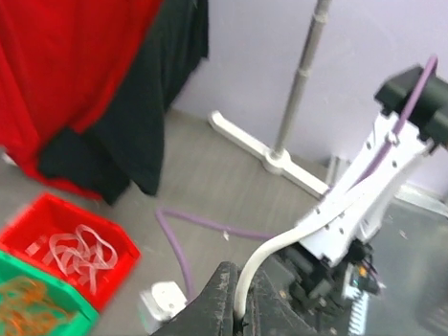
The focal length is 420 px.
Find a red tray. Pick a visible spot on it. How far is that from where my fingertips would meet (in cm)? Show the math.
Where the fingertips would meet: pixel (236, 268), depth ≈ 14.9 cm
Red tray: pixel (51, 216), depth ≈ 68.7 cm
Ahead = object depth − fingertip depth = 68.7 − 14.9 = 53.8 cm
Right of the fingertips ≈ -31.9 cm
Down from the fingertips ≈ -2.1 cm
Straight-line distance = √(ahead² + right² + down²) = √(53.8² + (-31.9)² + (-2.1)²) = 62.6 cm
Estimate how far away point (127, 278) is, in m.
0.689
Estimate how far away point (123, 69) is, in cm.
79.2
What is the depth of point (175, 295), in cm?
42.6
